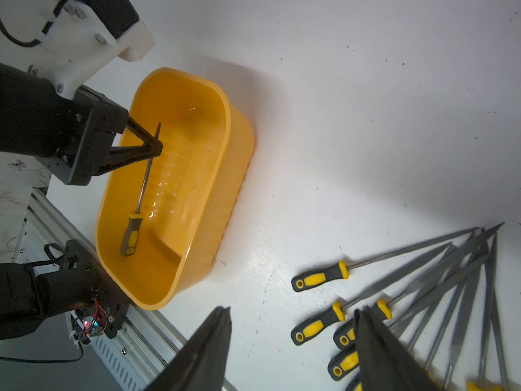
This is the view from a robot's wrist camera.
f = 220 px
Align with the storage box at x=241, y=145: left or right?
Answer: left
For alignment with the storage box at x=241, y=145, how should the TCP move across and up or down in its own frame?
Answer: left by 0.054 m, then up by 0.023 m
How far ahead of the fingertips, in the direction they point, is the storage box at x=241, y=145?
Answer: about 0.181 m
